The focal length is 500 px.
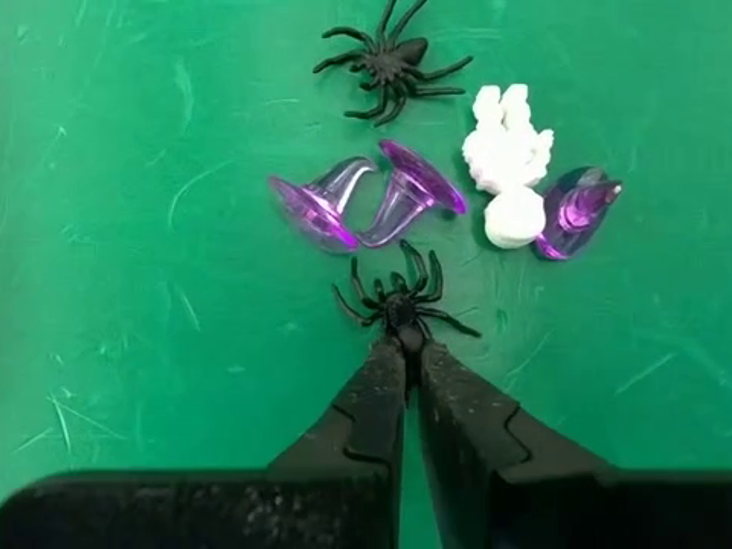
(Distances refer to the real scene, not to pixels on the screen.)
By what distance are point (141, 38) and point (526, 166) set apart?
9.3cm

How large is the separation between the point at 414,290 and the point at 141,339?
61 mm

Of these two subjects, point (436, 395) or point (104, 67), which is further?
point (104, 67)

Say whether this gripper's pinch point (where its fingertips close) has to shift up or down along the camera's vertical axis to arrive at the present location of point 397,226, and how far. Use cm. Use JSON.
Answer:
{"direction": "up", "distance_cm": 3.1}

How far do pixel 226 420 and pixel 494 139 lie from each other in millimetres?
85

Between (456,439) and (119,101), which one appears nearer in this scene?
(456,439)

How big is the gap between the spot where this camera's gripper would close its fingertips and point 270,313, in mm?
33

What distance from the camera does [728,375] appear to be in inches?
4.45

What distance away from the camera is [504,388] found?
0.111 metres

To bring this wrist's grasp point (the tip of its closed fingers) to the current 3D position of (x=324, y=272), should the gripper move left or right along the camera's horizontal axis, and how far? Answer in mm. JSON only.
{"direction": "left", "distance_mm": 19}

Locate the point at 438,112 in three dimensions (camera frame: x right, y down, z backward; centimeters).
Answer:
(1.7, -3.8, -11.5)

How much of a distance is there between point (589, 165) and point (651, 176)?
0.015 metres

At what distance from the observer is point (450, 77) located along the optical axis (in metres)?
0.116

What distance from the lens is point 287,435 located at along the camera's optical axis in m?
0.108

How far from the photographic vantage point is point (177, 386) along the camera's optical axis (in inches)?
4.24

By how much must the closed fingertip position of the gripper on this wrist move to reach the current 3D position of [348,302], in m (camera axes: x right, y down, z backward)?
(-0.014, -0.014, -0.001)

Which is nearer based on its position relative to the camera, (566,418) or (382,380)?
(382,380)

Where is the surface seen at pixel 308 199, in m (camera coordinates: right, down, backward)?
(-0.013, -0.017, -0.110)

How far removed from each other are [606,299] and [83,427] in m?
0.120

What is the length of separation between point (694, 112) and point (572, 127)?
0.100 ft

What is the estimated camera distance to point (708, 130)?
0.117 meters

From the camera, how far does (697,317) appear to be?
0.114 metres

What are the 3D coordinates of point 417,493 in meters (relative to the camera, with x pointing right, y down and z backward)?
(0.011, 0.048, -0.108)

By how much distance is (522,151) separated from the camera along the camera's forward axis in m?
0.108

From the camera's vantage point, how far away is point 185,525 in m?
0.036
